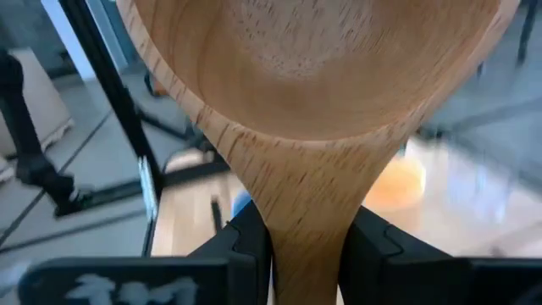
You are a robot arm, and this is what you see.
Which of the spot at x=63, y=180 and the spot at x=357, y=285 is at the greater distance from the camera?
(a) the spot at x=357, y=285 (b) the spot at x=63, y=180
(b) the spot at x=63, y=180
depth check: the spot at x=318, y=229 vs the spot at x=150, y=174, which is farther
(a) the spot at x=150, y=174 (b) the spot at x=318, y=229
(a) the spot at x=150, y=174
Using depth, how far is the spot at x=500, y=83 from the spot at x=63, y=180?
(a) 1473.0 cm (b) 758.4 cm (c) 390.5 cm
(c) 390.5 cm
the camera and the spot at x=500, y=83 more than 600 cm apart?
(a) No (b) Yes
(a) No
